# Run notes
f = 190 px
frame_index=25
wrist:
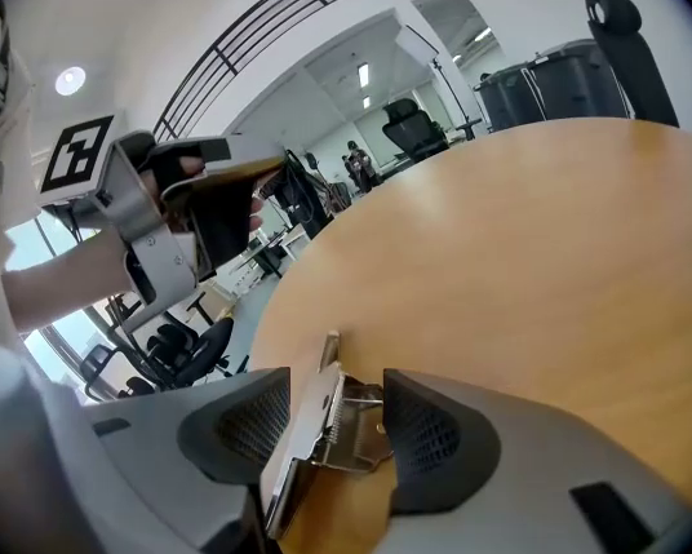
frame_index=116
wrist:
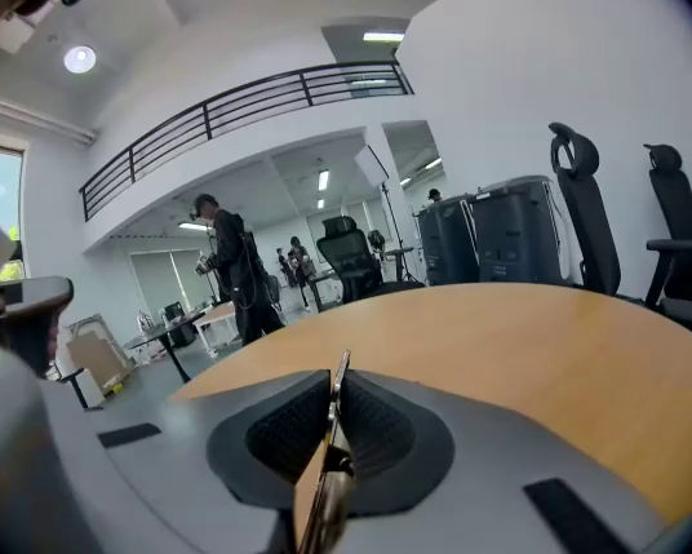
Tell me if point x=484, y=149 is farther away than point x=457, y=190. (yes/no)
No.
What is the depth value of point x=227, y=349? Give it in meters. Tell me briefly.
The distance from the camera to point x=227, y=349 is 2.67 metres.
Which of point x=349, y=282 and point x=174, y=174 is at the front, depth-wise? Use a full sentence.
Looking at point x=349, y=282 and point x=174, y=174, what sits nearer the lens is point x=349, y=282.
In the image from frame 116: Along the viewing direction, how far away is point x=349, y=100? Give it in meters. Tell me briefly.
In camera coordinates, point x=349, y=100 has a depth of 2.17 metres.
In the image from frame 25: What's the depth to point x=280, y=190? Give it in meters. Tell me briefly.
The picture puts point x=280, y=190 at a depth of 1.73 metres.
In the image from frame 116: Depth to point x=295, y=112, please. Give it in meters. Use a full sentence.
The estimated depth of point x=295, y=112 from the camera is 2.11 metres.
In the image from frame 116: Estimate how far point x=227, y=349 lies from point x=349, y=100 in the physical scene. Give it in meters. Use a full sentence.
The direct distance between point x=349, y=100 and point x=227, y=349 works out to 4.11 metres.
